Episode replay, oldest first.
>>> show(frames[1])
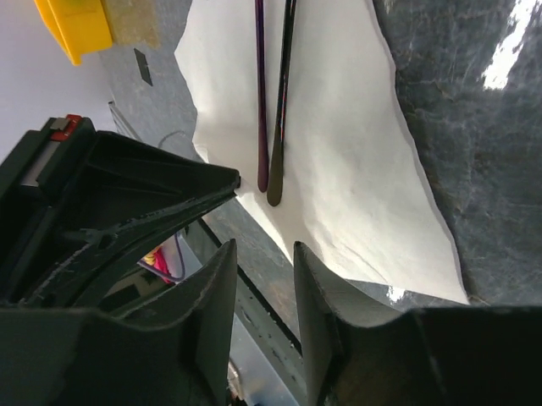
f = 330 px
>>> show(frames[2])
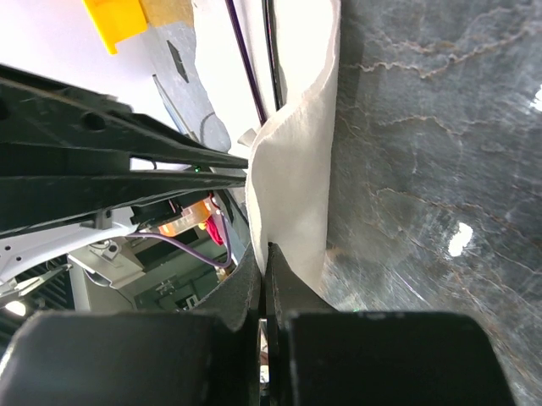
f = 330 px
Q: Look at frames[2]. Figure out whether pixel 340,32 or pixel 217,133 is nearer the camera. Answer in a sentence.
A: Looking at pixel 217,133 and pixel 340,32, what sits nearer the lens is pixel 340,32.
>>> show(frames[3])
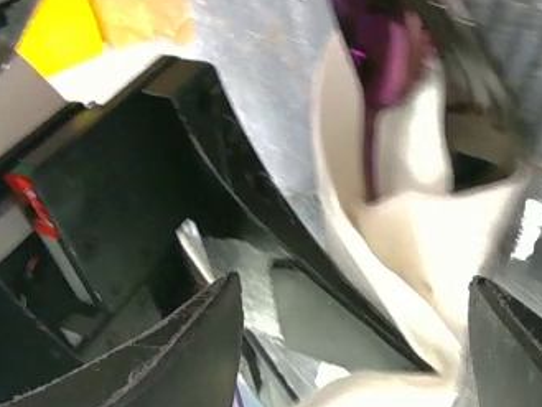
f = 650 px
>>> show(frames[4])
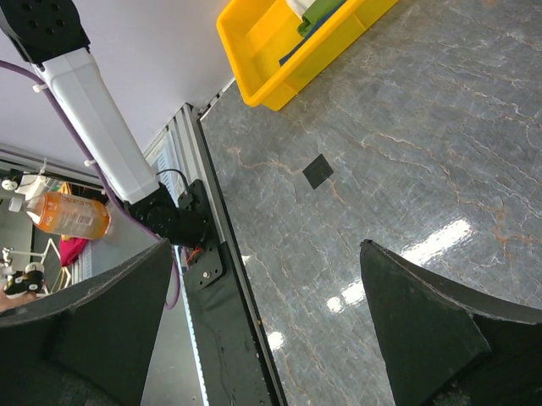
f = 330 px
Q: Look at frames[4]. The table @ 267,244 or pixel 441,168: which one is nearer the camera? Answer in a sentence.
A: Between the table @ 267,244 and pixel 441,168, the one that comes first in depth is pixel 441,168.
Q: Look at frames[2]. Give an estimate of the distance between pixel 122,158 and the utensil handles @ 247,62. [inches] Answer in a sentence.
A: The actual distance between pixel 122,158 and the utensil handles @ 247,62 is close to 3.0 inches.
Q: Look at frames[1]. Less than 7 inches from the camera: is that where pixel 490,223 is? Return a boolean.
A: True
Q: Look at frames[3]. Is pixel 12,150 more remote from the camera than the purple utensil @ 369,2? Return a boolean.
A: True
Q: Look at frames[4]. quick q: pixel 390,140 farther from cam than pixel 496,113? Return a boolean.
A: True
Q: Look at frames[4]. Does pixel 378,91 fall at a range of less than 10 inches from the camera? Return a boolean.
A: False
